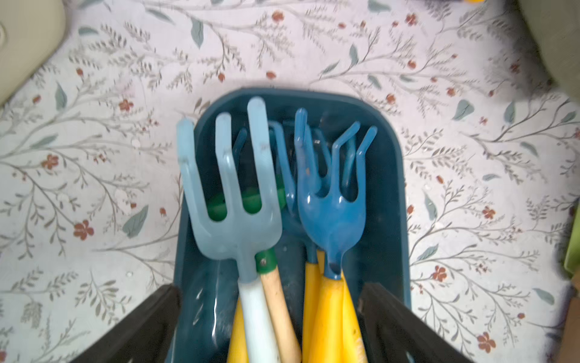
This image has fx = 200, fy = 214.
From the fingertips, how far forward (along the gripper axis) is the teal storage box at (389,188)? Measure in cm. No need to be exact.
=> That'd be 8 cm.
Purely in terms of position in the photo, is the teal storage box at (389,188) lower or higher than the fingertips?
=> In the photo, the teal storage box at (389,188) appears higher than the fingertips.
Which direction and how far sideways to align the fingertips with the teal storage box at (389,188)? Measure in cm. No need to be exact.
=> Estimate: 9 cm right.
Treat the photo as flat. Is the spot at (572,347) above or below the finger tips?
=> The spot at (572,347) appears below the finger tips in the photo.
